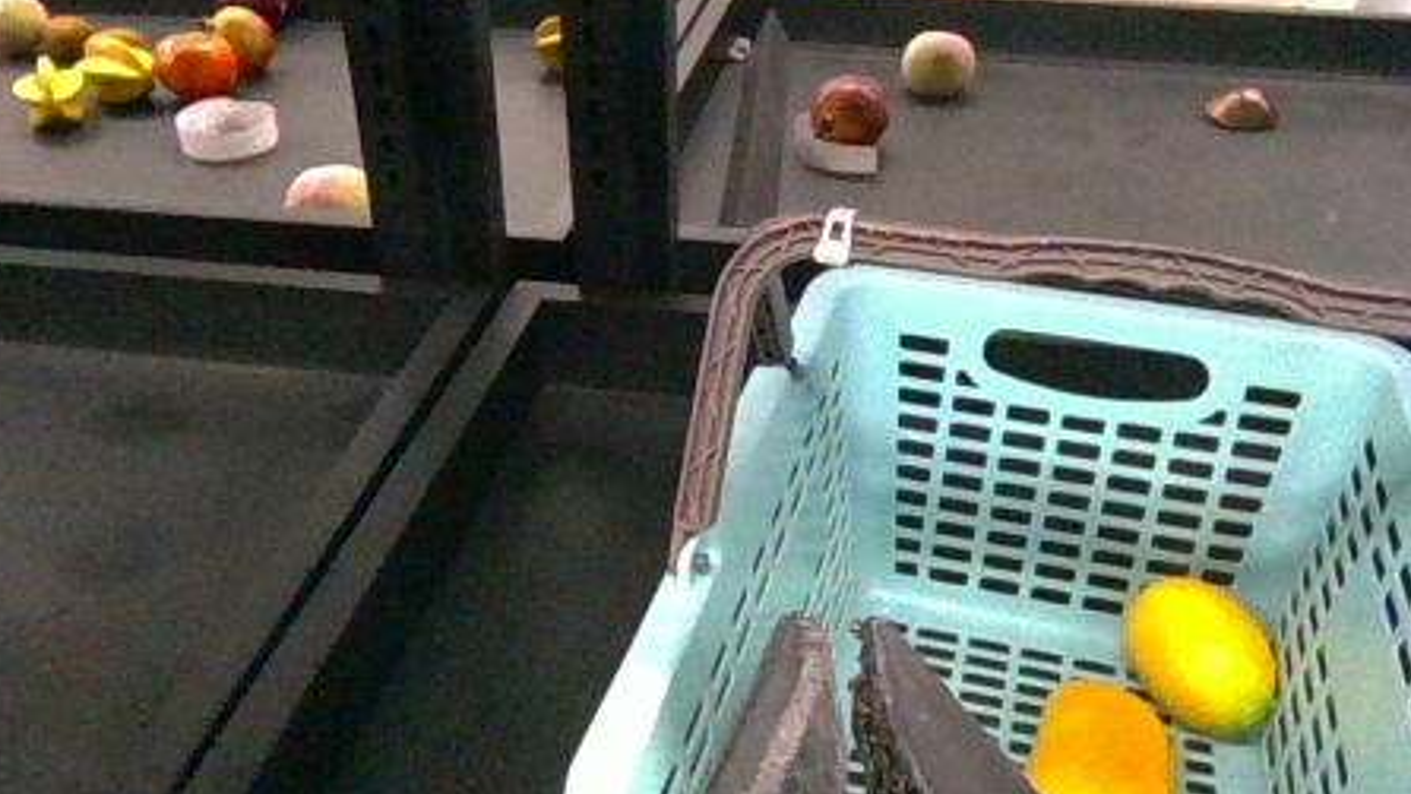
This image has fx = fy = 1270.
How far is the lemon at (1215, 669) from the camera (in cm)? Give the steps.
True span ≈ 7.9 cm
Edges: (1139, 593), (1262, 716)
Span in pixels = √((1262 - 1139)² + (716 - 593)²) = 174 px
Distance = focal length · true span / span in pixels = 1270 · 7.9 / 174 = 57.7 cm
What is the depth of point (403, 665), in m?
0.67
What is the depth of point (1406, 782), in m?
0.44
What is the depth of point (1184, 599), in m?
0.62
